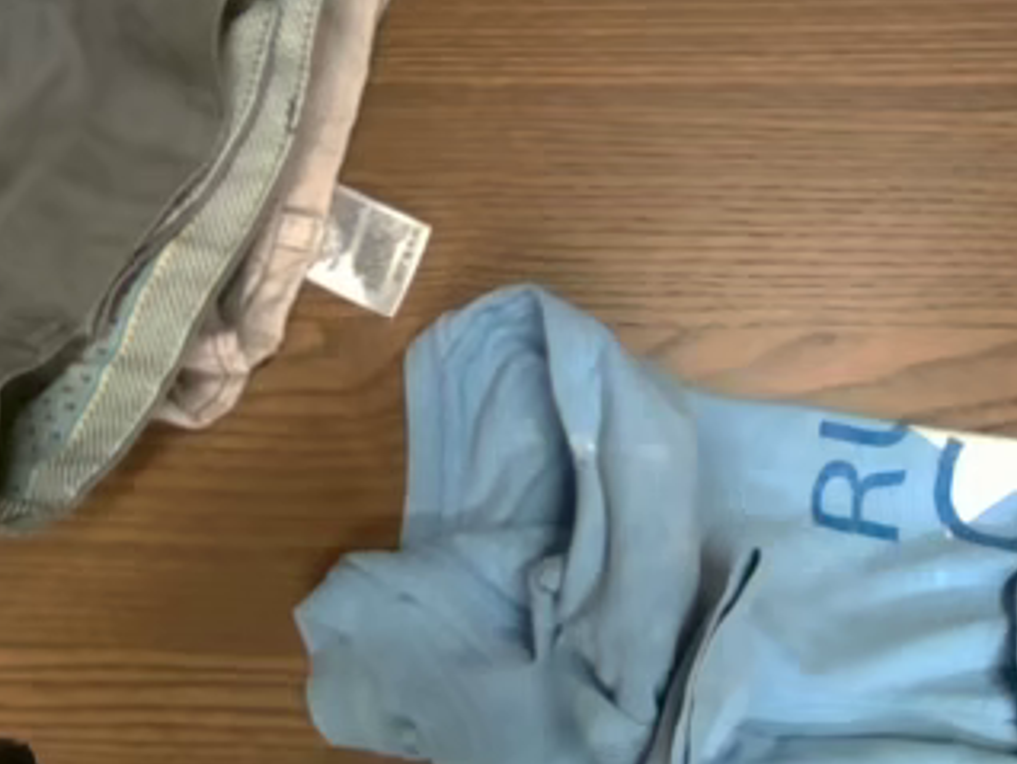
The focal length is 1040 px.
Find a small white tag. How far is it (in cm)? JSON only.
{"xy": [375, 241], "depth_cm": 37.9}
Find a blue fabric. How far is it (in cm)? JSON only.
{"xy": [695, 624], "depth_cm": 32.5}
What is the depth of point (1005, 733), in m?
0.339
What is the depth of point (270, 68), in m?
0.321
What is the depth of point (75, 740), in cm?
38.1
